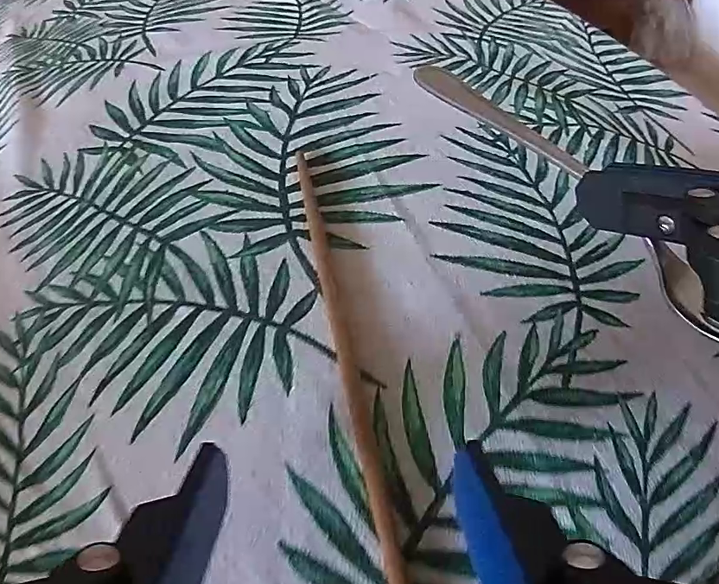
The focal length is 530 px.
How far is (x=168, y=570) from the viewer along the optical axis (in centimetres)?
7.3

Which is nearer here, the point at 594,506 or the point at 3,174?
the point at 594,506

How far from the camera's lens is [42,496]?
0.407 ft

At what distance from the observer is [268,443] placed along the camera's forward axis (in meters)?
0.138

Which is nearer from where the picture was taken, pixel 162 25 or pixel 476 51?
pixel 476 51

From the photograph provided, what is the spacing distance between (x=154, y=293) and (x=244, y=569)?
0.307 ft

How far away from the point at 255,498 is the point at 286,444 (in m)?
0.017

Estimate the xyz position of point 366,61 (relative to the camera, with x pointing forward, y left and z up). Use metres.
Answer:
(0.255, -0.004, 0.118)

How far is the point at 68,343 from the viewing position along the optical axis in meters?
0.155

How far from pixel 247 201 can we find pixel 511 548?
15.3cm

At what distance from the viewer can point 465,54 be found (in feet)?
0.860

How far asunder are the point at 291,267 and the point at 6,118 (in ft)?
0.654

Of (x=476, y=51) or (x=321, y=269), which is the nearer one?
(x=321, y=269)

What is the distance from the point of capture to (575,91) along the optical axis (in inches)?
9.86

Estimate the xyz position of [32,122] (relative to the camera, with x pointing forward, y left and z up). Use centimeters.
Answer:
(23.0, 16.9, 9.1)

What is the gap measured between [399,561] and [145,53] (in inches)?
11.23

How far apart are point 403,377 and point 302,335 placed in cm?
3.3

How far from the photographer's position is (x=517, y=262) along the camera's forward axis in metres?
0.179

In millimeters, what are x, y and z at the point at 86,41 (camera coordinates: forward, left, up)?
(283, 173, 164)

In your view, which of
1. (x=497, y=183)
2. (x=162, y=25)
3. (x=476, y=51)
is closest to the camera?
(x=497, y=183)

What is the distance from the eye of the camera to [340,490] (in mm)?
131

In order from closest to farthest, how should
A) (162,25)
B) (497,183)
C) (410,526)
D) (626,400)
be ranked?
(410,526)
(626,400)
(497,183)
(162,25)

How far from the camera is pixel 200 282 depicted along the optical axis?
0.557 feet
